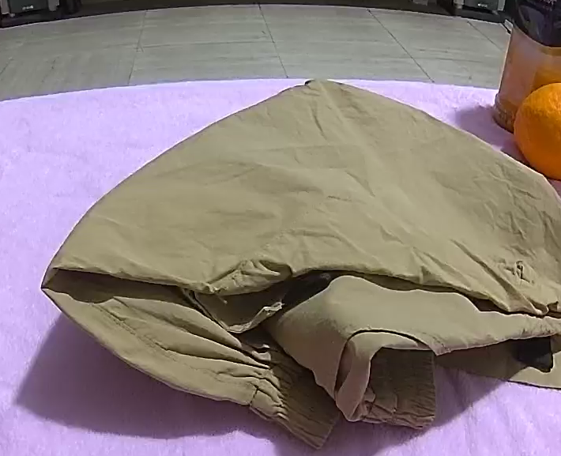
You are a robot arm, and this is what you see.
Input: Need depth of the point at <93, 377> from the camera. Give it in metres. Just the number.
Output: 0.326
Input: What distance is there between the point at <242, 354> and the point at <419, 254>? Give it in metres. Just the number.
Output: 0.115
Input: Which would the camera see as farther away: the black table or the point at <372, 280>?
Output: no black table in this image
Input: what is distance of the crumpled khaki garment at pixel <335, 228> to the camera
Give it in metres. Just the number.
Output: 0.337
